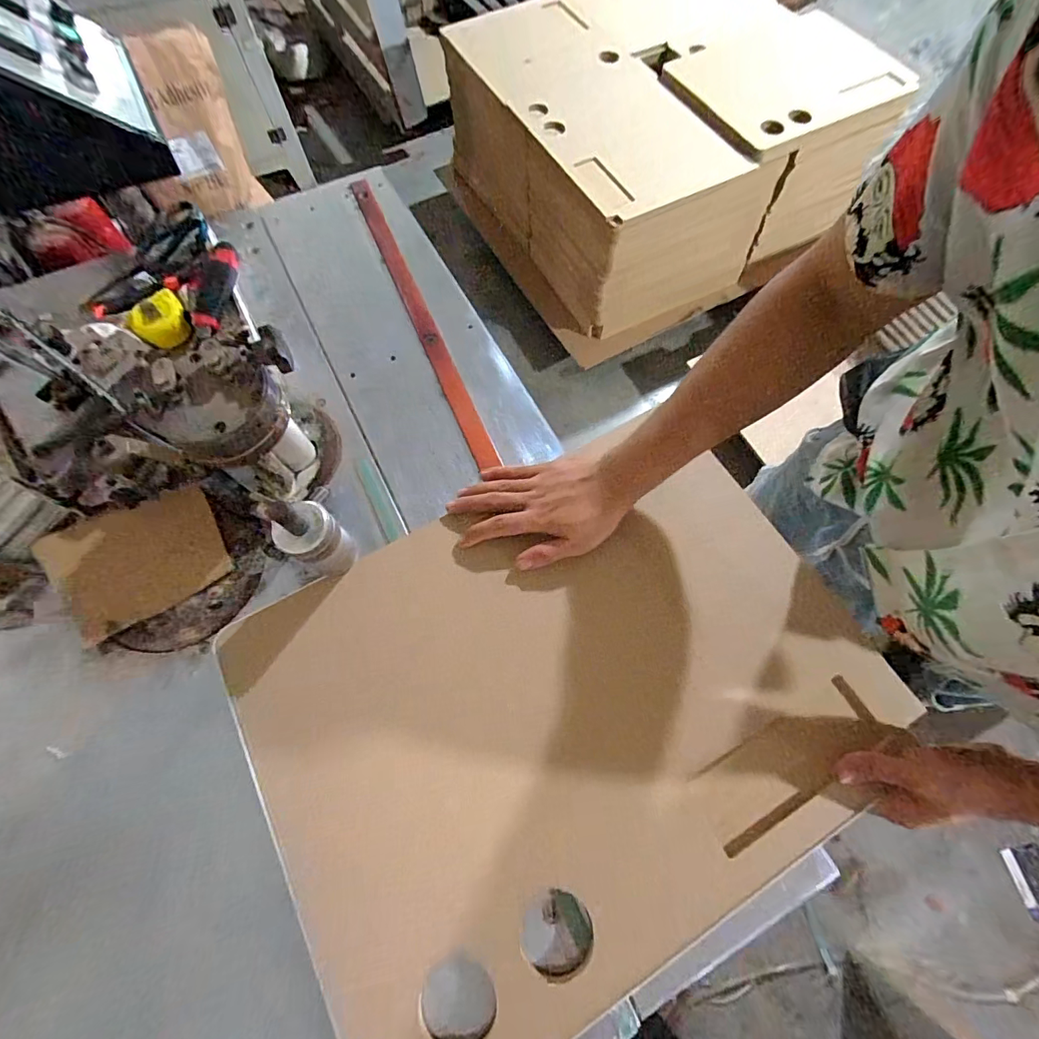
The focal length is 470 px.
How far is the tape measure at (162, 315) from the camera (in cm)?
62.9
